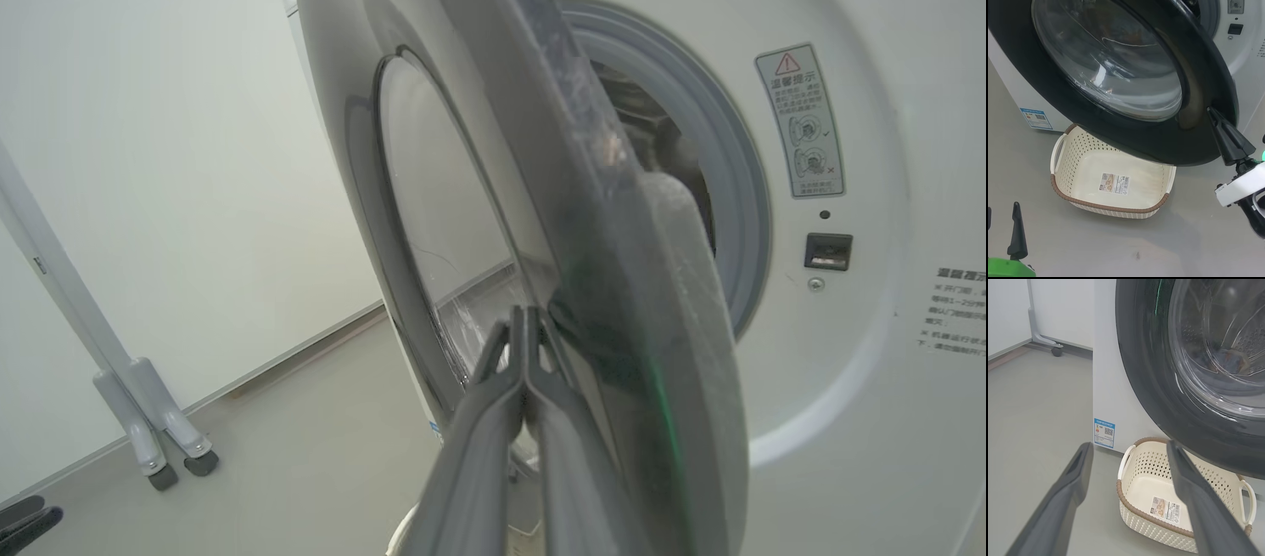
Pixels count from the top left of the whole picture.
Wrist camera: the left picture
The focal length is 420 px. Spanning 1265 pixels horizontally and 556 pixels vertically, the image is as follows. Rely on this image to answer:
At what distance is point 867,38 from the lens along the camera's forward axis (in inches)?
6.41

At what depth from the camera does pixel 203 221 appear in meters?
0.99

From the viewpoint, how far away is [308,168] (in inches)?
44.24

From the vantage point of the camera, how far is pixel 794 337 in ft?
0.81

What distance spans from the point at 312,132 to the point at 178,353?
24.90 inches

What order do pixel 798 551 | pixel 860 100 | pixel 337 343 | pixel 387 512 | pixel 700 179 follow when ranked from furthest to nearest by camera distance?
pixel 337 343 > pixel 387 512 > pixel 798 551 > pixel 700 179 > pixel 860 100

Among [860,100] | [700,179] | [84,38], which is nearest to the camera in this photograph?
[860,100]

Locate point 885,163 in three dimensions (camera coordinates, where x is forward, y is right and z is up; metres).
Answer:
(0.180, 0.179, 0.053)

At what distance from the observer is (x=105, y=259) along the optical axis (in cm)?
87.9

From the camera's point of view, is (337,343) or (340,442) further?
(337,343)

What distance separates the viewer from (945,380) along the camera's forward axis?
0.632ft

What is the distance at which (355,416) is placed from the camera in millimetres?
917

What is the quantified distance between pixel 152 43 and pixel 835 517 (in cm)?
127.8

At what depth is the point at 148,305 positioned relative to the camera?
0.94 m

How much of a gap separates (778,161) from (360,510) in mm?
743

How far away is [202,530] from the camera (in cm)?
71.3

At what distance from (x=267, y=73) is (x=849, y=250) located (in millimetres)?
1181

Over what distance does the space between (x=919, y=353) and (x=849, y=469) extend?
0.10 m

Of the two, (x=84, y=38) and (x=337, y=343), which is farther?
(x=337, y=343)

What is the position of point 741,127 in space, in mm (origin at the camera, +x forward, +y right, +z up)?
(217, 132, 80)

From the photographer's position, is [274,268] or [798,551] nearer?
[798,551]

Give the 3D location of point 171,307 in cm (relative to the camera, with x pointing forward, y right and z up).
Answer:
(97.5, -74.4, -7.0)

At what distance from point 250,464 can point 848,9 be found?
1.06 meters
